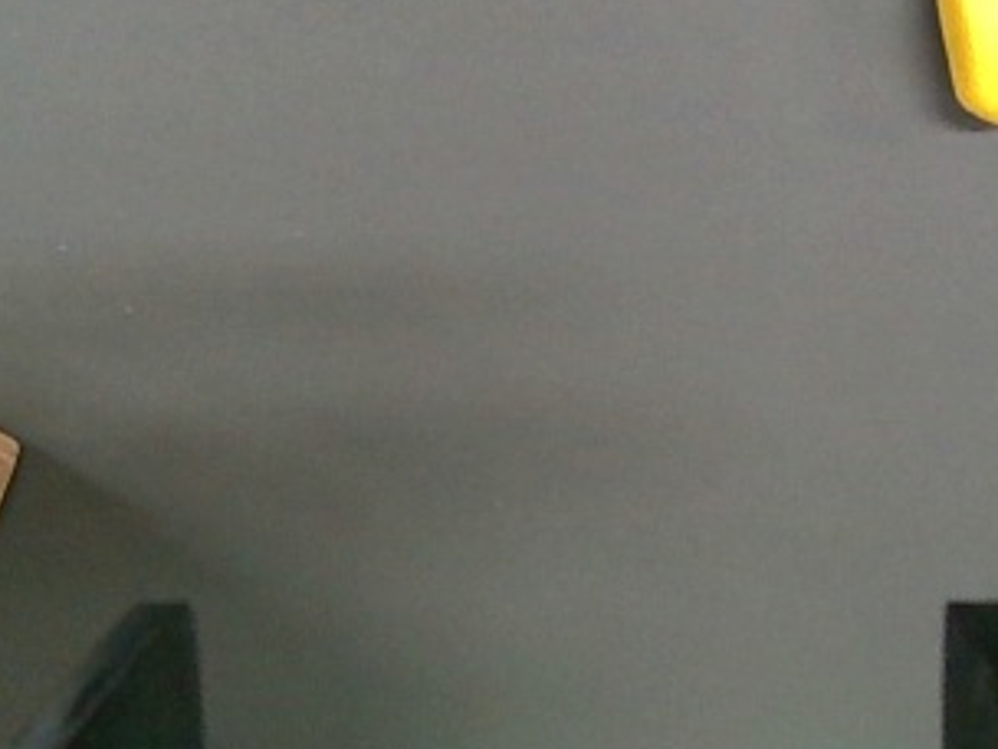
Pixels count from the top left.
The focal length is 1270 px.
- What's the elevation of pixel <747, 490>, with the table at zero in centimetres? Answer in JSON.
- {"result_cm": 0.0}
